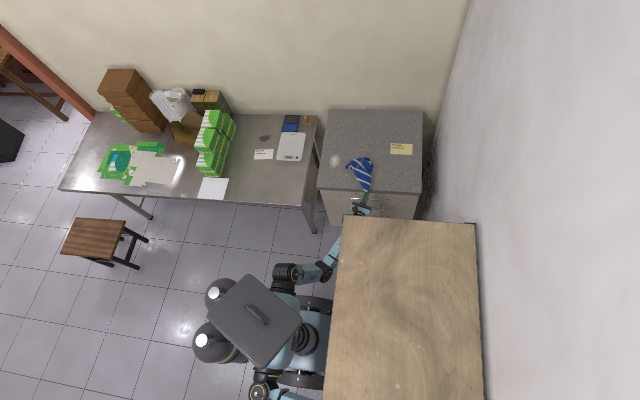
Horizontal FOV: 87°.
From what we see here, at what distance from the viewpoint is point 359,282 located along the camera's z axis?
3.632 ft

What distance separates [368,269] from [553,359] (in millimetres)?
582

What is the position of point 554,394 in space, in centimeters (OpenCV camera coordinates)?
(40.8, 33.8, 58.9)

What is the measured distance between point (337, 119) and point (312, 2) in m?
0.74

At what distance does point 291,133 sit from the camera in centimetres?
225.4

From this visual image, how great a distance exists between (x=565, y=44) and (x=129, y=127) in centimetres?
266.6

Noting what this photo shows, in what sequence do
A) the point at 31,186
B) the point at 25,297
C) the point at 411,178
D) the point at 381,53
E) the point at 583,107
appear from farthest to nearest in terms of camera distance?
1. the point at 31,186
2. the point at 25,297
3. the point at 411,178
4. the point at 381,53
5. the point at 583,107

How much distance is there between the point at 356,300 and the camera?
1.08 meters

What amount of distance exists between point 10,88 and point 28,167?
1416mm

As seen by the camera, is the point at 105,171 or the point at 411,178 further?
the point at 105,171

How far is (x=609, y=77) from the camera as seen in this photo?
1.627 feet

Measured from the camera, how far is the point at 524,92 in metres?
0.81

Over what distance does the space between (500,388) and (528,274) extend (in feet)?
1.08

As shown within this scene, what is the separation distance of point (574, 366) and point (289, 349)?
1.04 metres

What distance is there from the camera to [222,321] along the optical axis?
114.0cm

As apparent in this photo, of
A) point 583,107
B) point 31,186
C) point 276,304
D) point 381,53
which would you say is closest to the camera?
point 583,107

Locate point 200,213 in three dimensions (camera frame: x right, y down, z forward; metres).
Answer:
(-1.072, 0.121, 3.040)

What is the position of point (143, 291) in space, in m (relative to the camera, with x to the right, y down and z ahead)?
(-1.459, 0.756, 2.800)

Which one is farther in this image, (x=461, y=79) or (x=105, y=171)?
(x=105, y=171)

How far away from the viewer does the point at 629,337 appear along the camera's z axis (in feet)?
1.39

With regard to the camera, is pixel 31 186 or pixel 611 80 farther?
pixel 31 186

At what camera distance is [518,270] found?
0.78 m

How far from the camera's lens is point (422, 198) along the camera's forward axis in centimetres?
280.0
